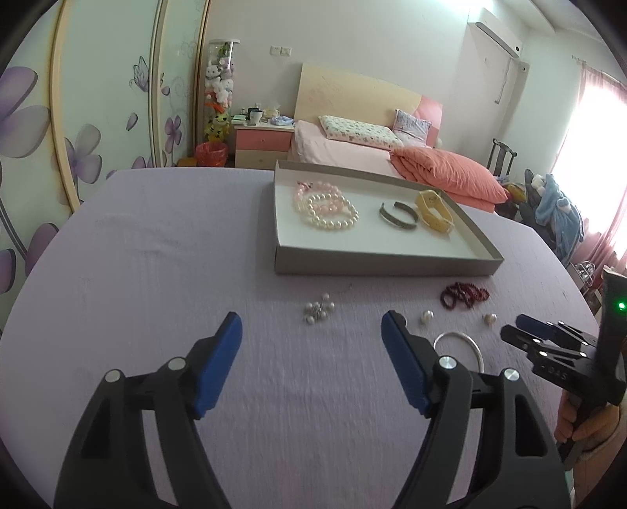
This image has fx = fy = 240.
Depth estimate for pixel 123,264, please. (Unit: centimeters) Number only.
19.6
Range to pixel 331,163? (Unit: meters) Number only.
1.299
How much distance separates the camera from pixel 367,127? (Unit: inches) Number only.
71.9
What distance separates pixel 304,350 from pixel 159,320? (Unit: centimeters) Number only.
12.3
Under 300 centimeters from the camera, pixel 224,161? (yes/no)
yes
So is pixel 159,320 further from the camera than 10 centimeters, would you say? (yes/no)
yes
